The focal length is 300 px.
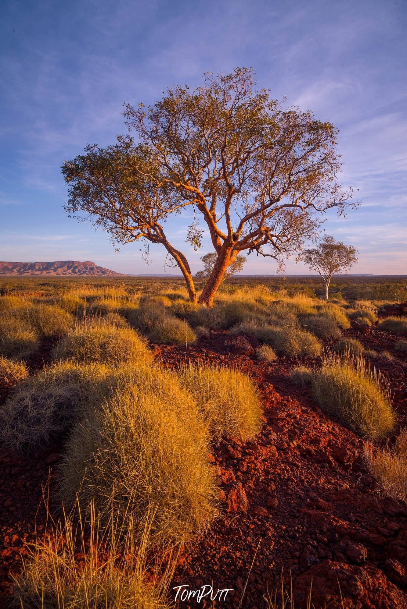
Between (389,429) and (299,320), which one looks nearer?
(389,429)

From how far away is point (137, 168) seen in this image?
30.8 ft

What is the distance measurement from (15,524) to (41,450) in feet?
3.37

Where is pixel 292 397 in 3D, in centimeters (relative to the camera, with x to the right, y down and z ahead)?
(147, 154, 493)

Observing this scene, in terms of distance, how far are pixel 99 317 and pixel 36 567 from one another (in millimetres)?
6796

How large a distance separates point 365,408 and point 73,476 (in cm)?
384

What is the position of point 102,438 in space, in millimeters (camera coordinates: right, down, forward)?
(-900, 1193, 2645)

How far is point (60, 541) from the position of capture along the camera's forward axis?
2.11 metres

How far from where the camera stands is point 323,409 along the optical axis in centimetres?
466

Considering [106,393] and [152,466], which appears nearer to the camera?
[152,466]

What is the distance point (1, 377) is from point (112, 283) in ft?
141

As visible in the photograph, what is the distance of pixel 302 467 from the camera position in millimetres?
3166

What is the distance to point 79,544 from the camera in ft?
6.88

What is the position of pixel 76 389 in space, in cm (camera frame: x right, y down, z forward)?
(-161, 108, 379)

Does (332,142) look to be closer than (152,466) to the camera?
No

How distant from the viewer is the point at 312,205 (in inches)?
431

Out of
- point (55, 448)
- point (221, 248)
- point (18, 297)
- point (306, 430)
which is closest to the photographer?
point (55, 448)

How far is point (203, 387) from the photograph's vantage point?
386 centimetres

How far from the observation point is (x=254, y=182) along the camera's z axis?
11.3 metres

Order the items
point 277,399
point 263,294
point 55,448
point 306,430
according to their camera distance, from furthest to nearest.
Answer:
point 263,294, point 277,399, point 306,430, point 55,448

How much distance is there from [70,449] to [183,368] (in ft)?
7.77

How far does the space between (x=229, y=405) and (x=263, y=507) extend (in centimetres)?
125

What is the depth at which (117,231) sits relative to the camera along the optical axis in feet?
37.9
